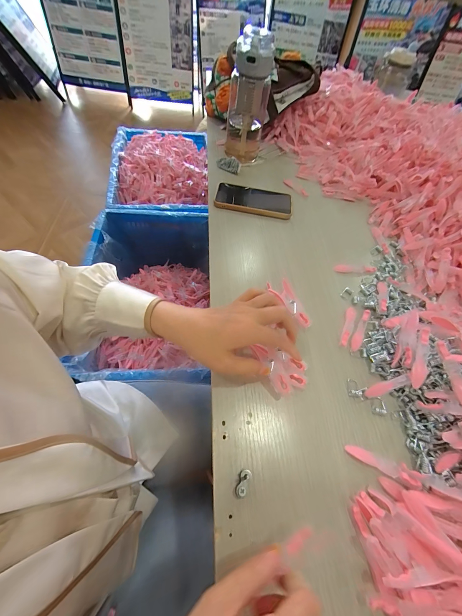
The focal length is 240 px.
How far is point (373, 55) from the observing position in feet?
5.96

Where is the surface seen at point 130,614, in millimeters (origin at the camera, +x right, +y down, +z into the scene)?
(-128, 390, 309)

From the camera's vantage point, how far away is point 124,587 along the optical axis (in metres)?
0.31

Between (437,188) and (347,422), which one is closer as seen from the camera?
(347,422)

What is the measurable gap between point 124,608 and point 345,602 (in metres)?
0.28

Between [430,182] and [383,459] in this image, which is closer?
[383,459]

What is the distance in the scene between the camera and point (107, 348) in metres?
0.83

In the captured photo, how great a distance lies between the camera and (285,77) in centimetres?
63.8

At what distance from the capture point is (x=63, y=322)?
29.6 cm

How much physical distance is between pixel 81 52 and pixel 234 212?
2553mm

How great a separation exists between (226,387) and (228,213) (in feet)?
1.12

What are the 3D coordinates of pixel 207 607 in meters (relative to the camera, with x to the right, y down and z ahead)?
(-0.016, 0.200, 0.162)

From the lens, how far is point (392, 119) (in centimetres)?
62.4

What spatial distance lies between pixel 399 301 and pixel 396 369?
0.13 metres

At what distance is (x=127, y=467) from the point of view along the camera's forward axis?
303 millimetres

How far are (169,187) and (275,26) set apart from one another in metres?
1.90

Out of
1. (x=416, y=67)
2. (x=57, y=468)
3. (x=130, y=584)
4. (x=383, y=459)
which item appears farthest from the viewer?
(x=416, y=67)

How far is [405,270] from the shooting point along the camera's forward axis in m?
0.44

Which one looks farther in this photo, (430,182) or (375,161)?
(375,161)

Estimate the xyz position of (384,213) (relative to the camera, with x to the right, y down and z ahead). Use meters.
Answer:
(0.327, -0.200, 0.517)

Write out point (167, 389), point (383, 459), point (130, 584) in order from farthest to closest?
point (167, 389) → point (130, 584) → point (383, 459)

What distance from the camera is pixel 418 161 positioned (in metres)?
0.56

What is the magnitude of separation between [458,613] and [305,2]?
2949 millimetres
